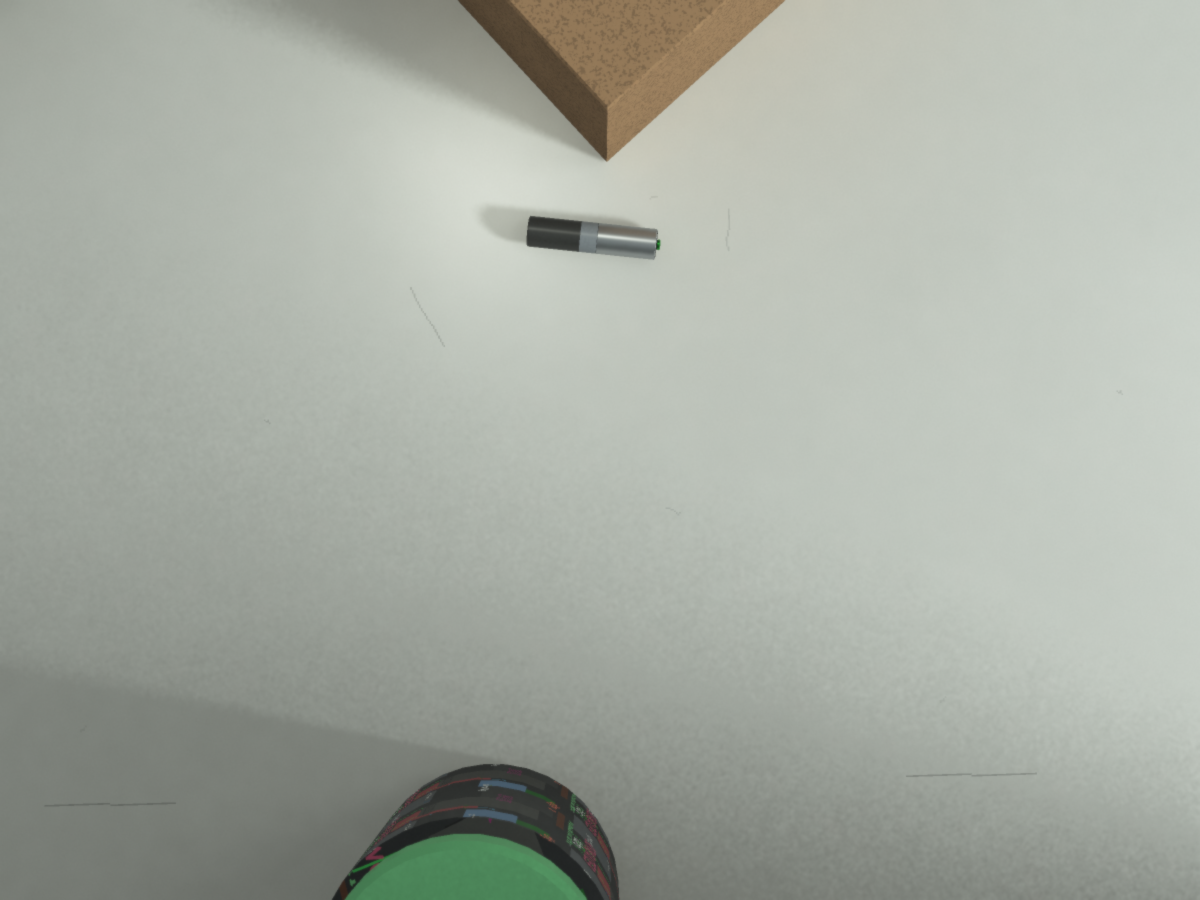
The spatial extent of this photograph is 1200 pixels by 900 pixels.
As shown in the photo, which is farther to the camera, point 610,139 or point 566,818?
point 610,139

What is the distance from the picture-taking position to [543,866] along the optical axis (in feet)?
1.56

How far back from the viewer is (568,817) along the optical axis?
55.5 cm

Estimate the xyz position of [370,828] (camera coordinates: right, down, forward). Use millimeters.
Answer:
(-78, 128, 618)

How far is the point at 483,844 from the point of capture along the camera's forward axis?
0.48 metres

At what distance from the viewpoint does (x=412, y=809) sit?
54.5cm

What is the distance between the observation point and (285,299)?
62.6 centimetres

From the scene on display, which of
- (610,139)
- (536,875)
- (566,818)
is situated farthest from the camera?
(610,139)

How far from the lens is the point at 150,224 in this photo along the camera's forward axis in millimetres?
628

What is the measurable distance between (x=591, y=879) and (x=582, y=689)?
130 millimetres

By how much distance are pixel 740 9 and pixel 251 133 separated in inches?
6.87

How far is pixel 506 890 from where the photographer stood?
47.4 cm

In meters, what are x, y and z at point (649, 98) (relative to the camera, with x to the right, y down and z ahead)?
(0.016, -0.113, 0.589)

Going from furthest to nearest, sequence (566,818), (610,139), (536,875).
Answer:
1. (610,139)
2. (566,818)
3. (536,875)

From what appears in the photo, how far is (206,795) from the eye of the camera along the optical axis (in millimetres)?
618

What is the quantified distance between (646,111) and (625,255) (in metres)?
0.05

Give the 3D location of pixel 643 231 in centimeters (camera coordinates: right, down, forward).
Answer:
(1.5, -7.4, 61.8)

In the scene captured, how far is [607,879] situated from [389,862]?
0.271 ft

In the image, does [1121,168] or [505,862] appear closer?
[505,862]

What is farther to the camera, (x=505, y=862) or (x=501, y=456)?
(x=501, y=456)

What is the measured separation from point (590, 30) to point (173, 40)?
165 mm

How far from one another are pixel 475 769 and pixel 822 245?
0.21 meters

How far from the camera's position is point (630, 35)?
1.814 ft
